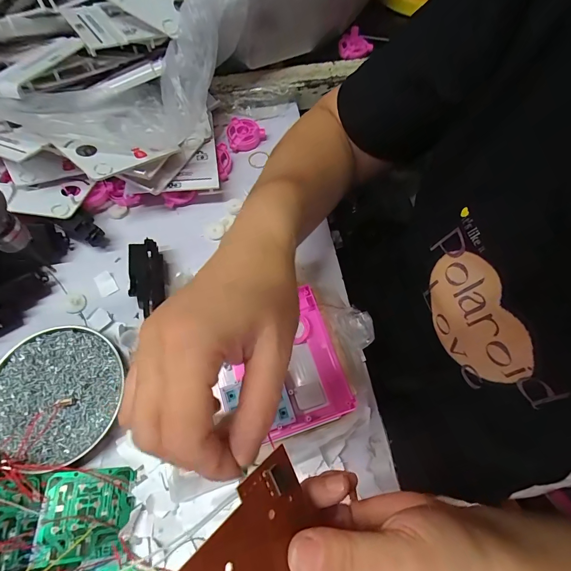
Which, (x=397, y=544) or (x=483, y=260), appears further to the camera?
(x=483, y=260)

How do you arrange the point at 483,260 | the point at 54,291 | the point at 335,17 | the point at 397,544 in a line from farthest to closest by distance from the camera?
the point at 335,17, the point at 54,291, the point at 483,260, the point at 397,544

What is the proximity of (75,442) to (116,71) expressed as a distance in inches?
17.26

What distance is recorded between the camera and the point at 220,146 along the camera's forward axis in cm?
46.5

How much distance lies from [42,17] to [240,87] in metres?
0.249

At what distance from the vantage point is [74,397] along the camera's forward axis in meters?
0.343

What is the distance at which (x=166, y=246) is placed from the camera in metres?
0.422

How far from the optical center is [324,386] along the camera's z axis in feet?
1.085

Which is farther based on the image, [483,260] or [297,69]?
[297,69]

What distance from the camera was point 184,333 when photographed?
14.1cm

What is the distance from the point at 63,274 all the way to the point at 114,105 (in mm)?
216

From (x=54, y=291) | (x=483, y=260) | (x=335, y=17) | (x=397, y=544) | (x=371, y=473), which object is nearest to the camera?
(x=397, y=544)

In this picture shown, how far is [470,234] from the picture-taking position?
0.242 m

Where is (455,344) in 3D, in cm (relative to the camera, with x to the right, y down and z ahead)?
(13.9, 4.8, 27.2)

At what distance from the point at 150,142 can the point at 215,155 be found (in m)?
0.089

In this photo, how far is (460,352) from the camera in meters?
0.270

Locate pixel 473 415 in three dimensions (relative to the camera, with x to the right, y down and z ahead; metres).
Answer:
(0.212, 0.147, 0.377)

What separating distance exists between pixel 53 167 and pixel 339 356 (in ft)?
1.322

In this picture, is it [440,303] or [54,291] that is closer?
[440,303]

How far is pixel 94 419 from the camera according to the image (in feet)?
1.097

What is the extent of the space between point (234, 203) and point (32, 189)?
241 millimetres

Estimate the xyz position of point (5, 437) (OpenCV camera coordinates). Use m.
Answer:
(-0.268, 0.145, 0.318)

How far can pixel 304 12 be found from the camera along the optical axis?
45.5 centimetres
